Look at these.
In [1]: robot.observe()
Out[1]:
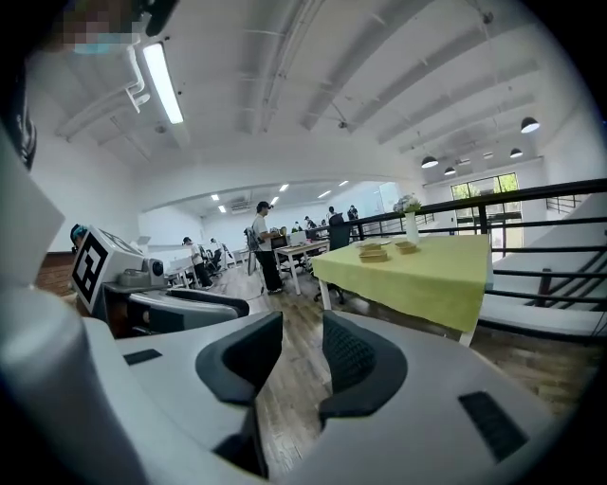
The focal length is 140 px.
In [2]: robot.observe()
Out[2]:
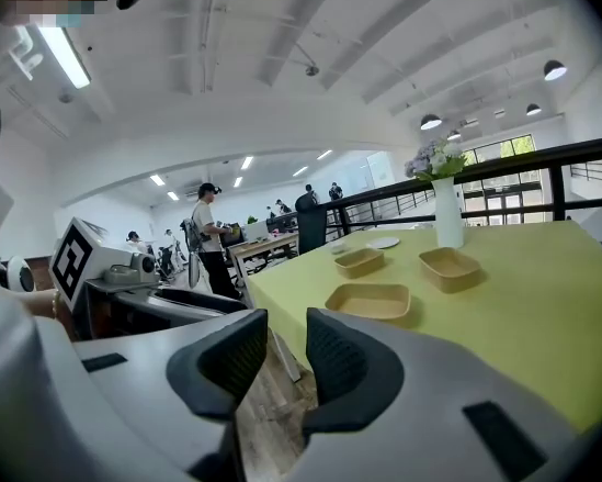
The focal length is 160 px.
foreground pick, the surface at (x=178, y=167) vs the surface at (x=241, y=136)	the surface at (x=178, y=167)
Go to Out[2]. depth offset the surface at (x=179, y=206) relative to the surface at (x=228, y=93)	2.346 metres
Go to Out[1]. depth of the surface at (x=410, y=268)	0.547 metres
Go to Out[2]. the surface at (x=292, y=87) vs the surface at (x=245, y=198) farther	the surface at (x=245, y=198)
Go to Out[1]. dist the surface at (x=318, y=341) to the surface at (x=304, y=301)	0.837 metres
